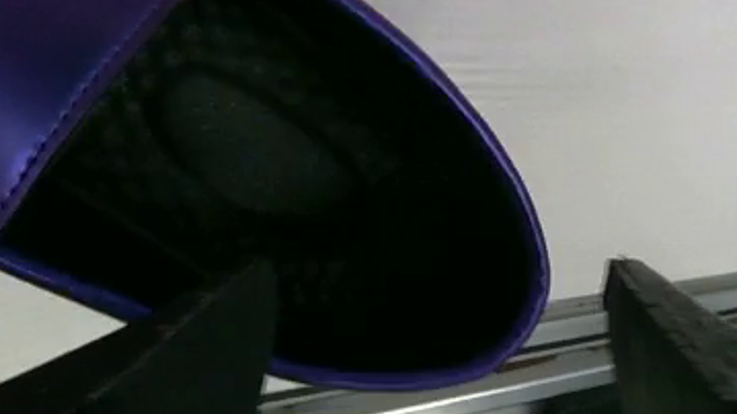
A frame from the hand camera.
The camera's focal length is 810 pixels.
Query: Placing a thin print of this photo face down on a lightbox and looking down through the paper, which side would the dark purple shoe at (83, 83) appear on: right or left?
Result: right
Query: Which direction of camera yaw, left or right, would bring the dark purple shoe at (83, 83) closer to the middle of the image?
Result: left
